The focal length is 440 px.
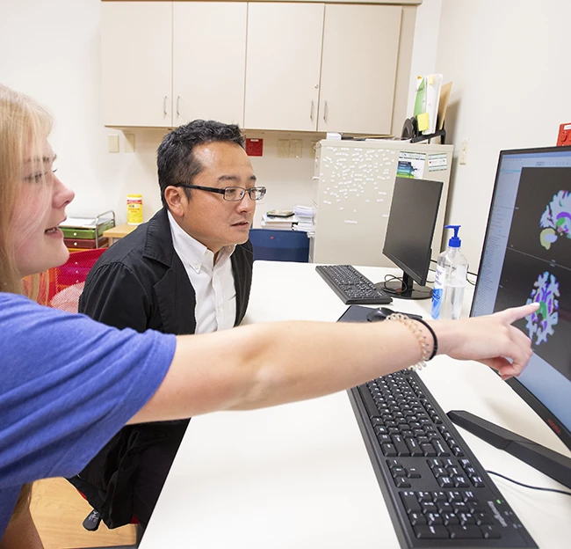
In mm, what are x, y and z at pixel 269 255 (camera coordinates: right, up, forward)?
(-105, 122, 2865)

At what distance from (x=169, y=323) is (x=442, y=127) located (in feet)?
6.22

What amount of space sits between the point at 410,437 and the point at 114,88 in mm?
3014

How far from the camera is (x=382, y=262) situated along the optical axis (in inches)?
93.5

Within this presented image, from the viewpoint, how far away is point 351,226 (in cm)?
237

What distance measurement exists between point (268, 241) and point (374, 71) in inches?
51.6

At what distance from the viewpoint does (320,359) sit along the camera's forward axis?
21.8 inches

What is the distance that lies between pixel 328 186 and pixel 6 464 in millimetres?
2053

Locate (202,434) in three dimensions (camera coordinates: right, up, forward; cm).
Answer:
(-15, -28, 78)

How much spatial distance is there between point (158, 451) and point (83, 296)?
0.46m

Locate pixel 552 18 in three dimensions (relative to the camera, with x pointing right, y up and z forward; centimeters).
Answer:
(92, 88, 152)

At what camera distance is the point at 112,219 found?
3.48 metres

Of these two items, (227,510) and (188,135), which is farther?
(188,135)

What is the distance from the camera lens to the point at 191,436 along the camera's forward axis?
2.52 feet

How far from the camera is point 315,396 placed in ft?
1.87

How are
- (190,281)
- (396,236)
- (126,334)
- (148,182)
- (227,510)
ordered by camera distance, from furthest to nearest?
1. (148,182)
2. (396,236)
3. (190,281)
4. (227,510)
5. (126,334)

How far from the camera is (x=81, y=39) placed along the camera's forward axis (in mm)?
3211

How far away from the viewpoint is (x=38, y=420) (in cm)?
45

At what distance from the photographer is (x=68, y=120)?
335cm

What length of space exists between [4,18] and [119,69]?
1.09 metres

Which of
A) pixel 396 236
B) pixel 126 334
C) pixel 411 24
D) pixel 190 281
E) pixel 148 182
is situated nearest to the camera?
pixel 126 334

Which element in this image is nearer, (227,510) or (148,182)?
(227,510)
